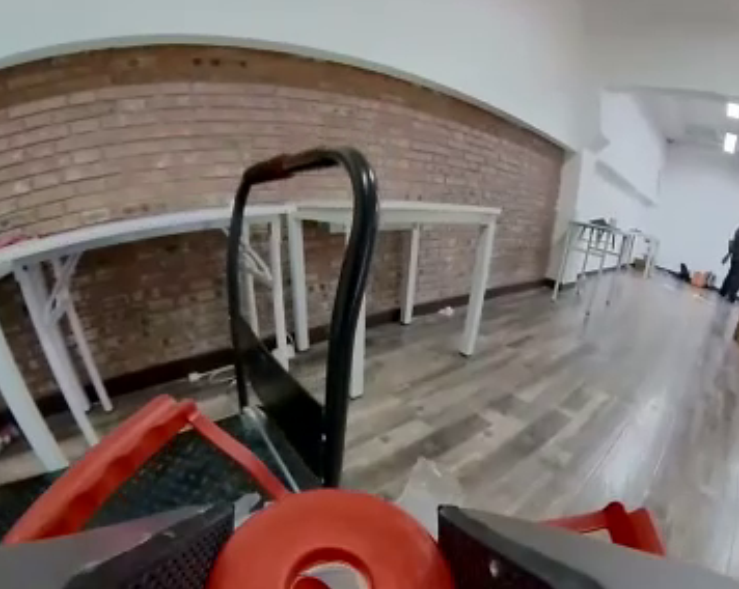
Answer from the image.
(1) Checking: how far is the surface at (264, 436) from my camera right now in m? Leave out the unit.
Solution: 0.738
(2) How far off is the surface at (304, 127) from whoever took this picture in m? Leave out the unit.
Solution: 1.407
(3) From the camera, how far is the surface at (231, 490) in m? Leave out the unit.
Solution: 0.580
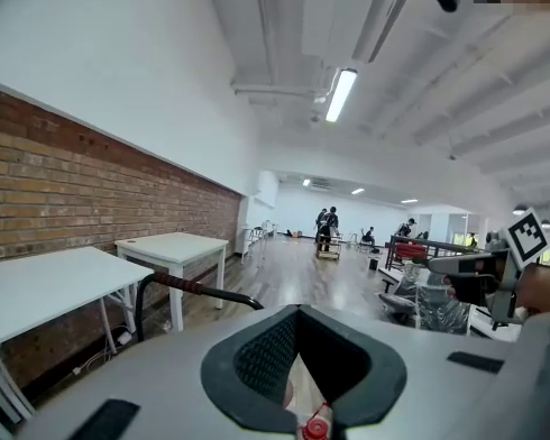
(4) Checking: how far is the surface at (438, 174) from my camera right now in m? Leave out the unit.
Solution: 3.206
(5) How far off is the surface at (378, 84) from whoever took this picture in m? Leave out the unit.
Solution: 2.020
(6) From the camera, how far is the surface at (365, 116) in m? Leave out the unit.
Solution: 2.930
